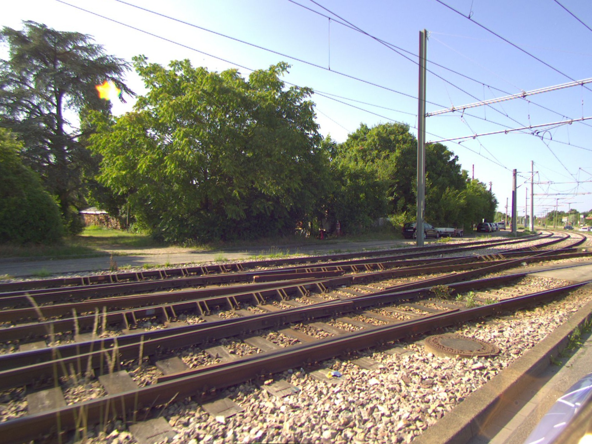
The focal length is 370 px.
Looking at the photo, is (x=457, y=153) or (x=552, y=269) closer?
(x=552, y=269)

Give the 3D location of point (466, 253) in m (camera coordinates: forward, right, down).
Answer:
(17.45, 7.85, 1.39)

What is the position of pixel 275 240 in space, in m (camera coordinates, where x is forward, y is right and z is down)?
(22.57, -1.25, 1.09)

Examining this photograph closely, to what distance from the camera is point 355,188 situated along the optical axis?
1241 inches

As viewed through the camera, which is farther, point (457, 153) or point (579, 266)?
point (457, 153)

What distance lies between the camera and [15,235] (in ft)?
44.1

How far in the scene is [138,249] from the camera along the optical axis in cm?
1781

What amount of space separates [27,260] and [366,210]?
79.8 feet

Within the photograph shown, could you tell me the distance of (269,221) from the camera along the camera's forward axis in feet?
75.3

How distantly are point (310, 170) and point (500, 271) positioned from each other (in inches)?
447

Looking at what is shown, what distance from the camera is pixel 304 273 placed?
9.59 m

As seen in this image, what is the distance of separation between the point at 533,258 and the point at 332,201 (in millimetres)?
16980

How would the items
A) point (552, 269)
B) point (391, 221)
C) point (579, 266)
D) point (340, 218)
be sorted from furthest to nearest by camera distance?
1. point (391, 221)
2. point (340, 218)
3. point (579, 266)
4. point (552, 269)

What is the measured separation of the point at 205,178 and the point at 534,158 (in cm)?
5752

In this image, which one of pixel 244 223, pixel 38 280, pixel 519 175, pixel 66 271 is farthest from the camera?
pixel 519 175

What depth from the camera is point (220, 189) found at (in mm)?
18254

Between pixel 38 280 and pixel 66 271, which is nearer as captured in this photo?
pixel 38 280

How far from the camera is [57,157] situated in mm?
22529

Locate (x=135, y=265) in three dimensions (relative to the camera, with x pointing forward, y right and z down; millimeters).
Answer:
(11135, -4996, 1308)

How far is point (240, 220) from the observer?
20.5 m

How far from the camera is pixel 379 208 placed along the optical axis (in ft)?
108

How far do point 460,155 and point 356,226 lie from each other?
2150 centimetres

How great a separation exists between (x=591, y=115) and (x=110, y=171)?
21886 millimetres
